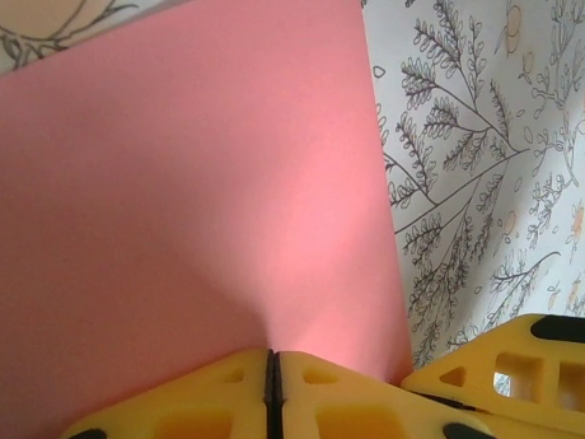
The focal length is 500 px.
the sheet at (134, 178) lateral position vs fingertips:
0.019 m to the left
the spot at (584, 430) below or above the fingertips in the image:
below
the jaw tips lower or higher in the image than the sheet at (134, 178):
lower
